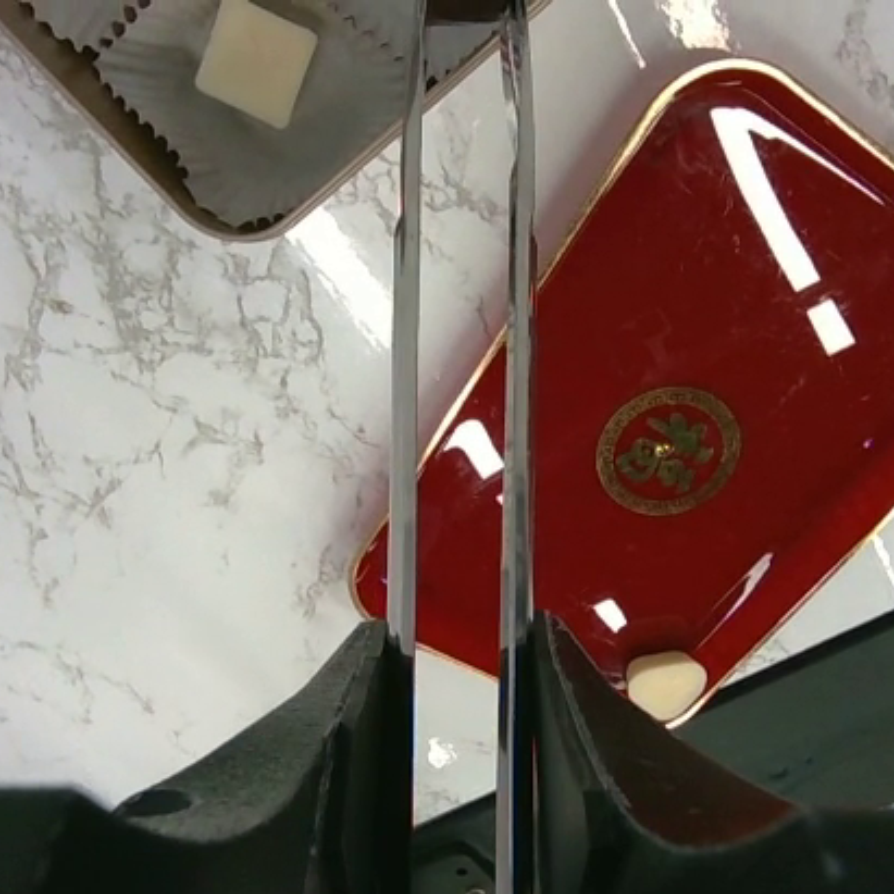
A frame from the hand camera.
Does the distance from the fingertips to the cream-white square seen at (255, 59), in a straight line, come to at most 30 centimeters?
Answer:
Yep.
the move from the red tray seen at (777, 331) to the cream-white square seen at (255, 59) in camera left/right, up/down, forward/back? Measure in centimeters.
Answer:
Left 16.9 centimeters, up 6.2 centimeters and back 6.4 centimeters.
